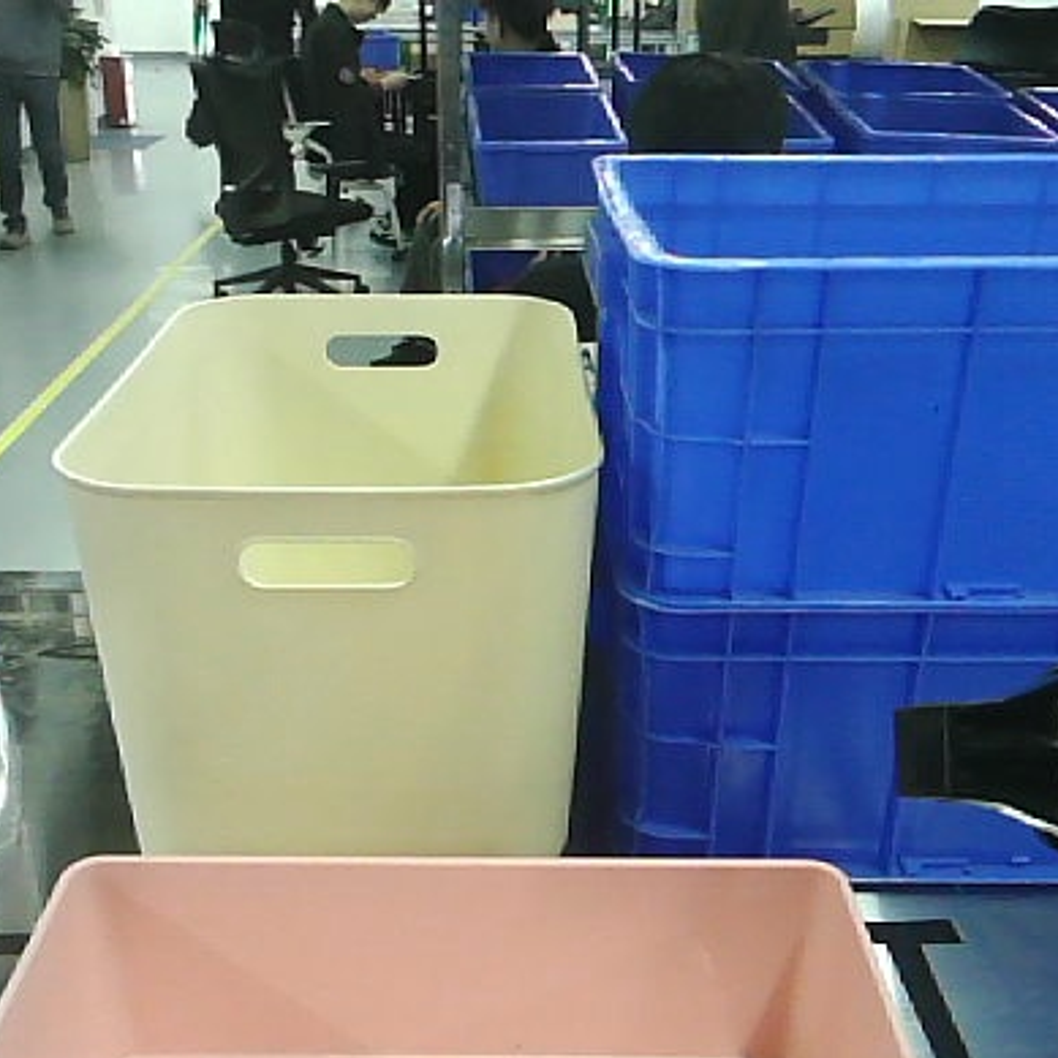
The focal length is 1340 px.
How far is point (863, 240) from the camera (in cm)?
85.3
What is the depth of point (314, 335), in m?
0.90
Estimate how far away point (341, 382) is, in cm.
91.8
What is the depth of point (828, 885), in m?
0.55
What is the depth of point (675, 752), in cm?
67.3
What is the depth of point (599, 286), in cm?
66.4
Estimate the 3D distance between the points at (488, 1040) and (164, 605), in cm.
24.1
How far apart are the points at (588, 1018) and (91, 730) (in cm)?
41.0
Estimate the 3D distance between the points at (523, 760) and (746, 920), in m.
0.14
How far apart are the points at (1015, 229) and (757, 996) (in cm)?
54.4
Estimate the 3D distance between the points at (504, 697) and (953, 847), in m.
0.26
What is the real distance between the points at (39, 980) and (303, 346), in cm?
52.1
